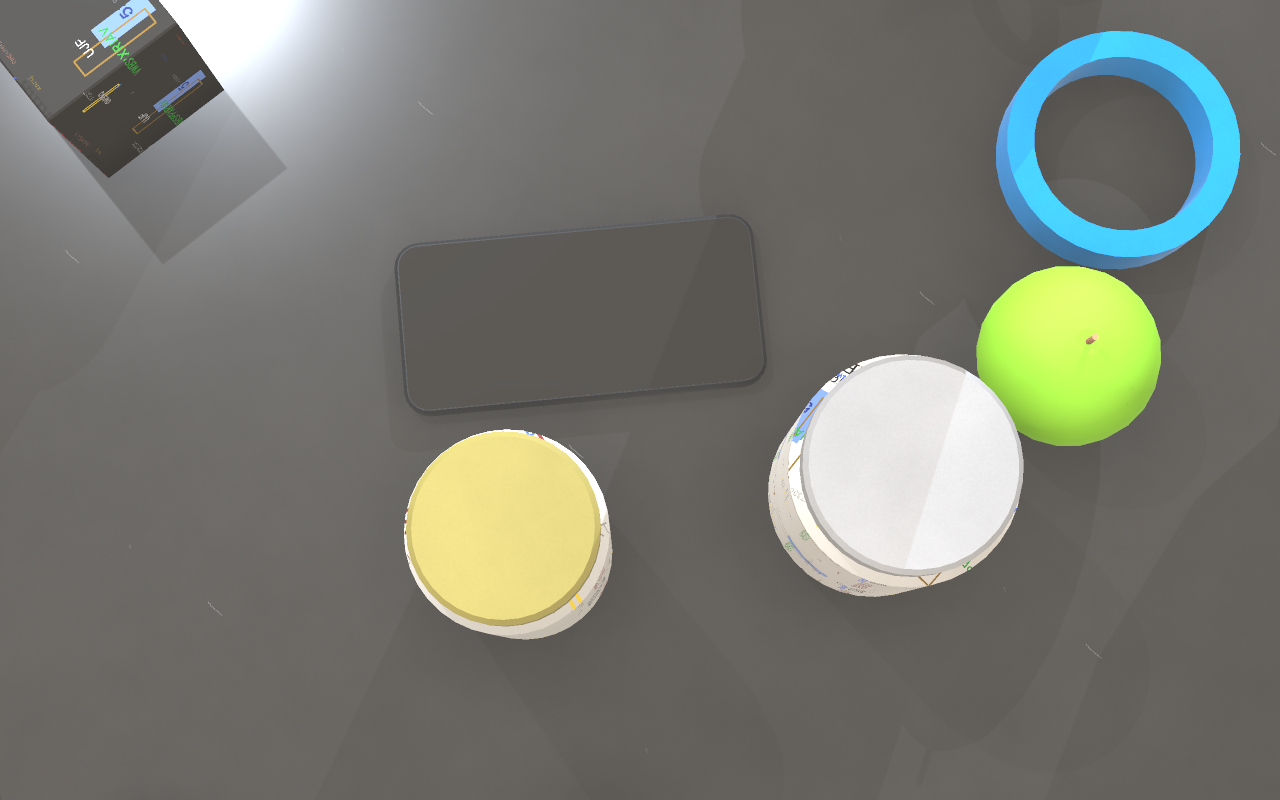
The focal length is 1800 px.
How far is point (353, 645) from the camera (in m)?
0.756
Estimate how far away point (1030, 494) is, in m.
0.767
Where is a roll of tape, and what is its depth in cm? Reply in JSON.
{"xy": [1160, 75], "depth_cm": 77.8}
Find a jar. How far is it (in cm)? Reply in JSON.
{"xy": [896, 476], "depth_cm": 64.5}
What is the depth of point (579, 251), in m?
0.772
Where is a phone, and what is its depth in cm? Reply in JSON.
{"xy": [579, 315], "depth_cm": 76.8}
